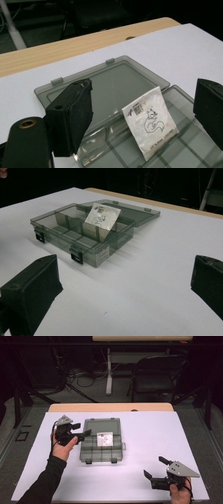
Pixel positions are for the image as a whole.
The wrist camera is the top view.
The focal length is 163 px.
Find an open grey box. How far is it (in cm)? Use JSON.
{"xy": [116, 149], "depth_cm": 23.3}
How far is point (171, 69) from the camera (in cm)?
37.9
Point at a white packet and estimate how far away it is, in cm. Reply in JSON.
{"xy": [150, 121], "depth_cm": 24.0}
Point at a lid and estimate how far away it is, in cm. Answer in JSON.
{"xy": [124, 80], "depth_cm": 32.3}
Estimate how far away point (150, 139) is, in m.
0.234
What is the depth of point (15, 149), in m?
0.054
